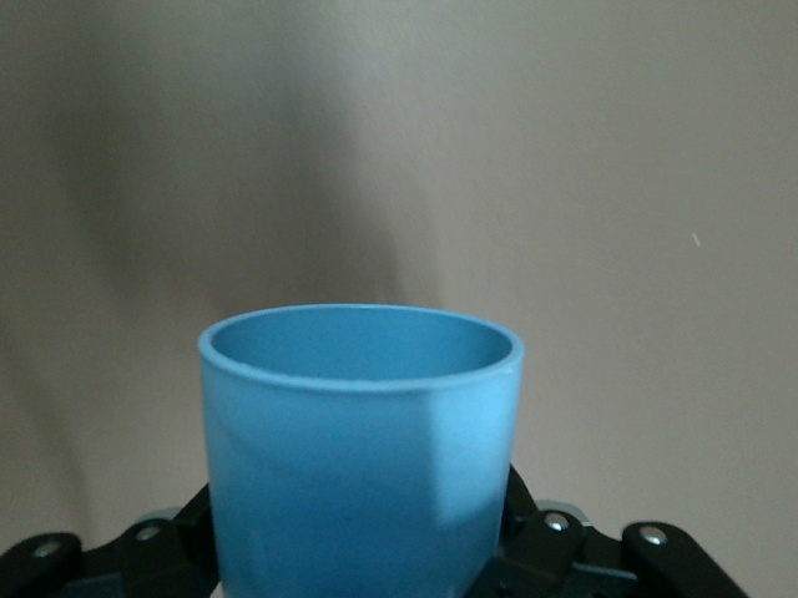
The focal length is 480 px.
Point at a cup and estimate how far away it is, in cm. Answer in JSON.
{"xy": [362, 420], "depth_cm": 9.1}
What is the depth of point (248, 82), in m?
0.218
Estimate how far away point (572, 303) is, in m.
0.232
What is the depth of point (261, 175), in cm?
21.8
